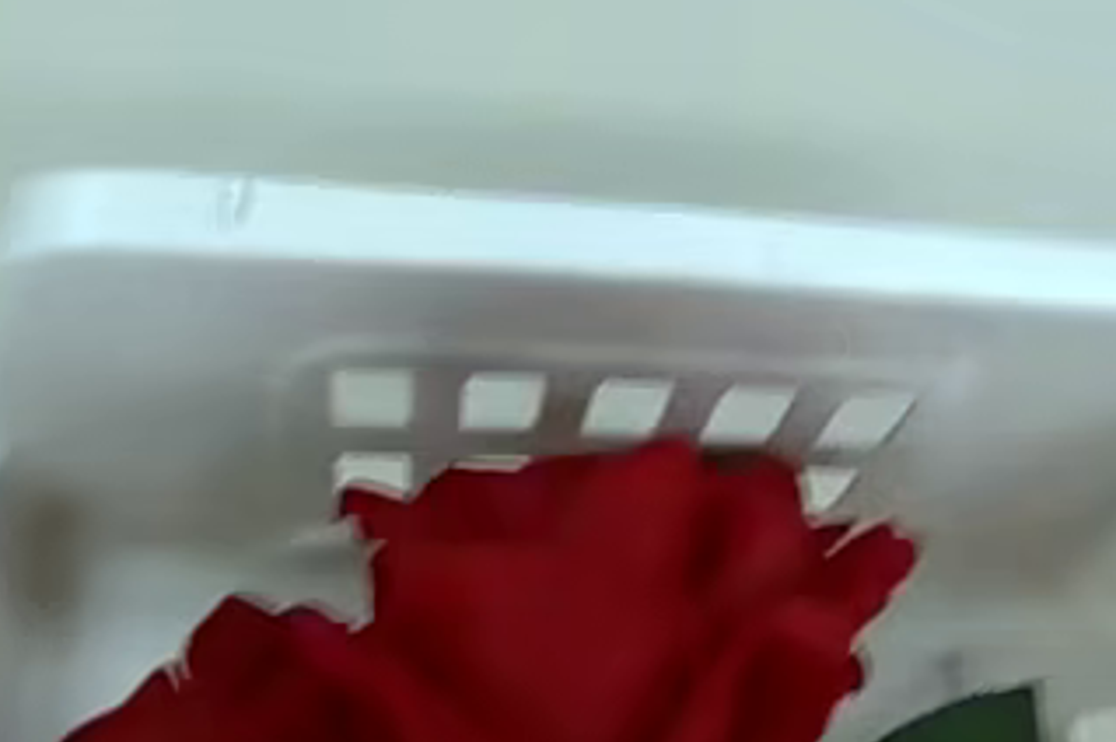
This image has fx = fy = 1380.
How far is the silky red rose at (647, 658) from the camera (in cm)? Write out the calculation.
Real span ≈ 8.4 cm
Edges: (354, 699), (863, 628)
Span in the image = √((863 - 354)² + (699 - 628)²) = 514 px
Depth = focal length × real span / span in the image = 1380 × 8.4 / 514 = 22.6 cm
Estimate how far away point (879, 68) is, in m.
0.406
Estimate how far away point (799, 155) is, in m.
0.390
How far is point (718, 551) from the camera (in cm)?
24.1
